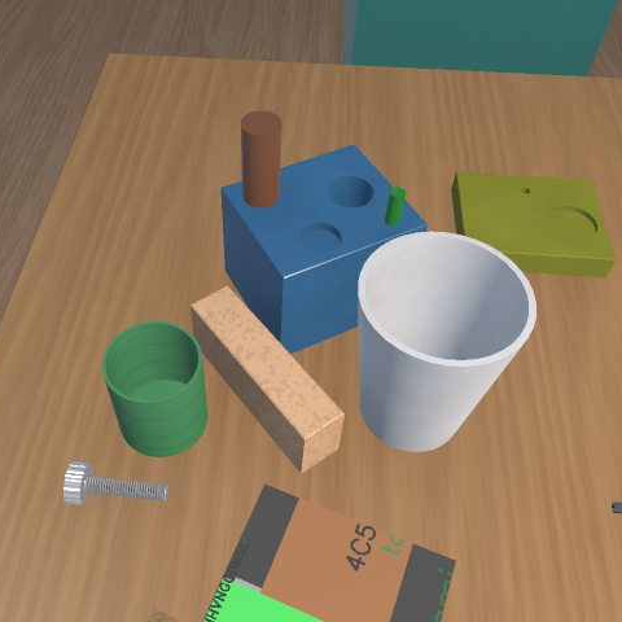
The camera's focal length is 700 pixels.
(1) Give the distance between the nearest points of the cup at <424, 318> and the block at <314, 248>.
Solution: 1 inch.
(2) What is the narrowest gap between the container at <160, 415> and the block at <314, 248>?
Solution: 2 inches.
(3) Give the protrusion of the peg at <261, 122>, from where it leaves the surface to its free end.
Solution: 2 inches.
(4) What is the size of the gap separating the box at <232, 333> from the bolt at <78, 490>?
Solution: 2 inches.
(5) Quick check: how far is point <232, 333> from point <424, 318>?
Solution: 4 inches.
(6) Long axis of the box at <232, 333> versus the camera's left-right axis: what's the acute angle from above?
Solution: 52 degrees.
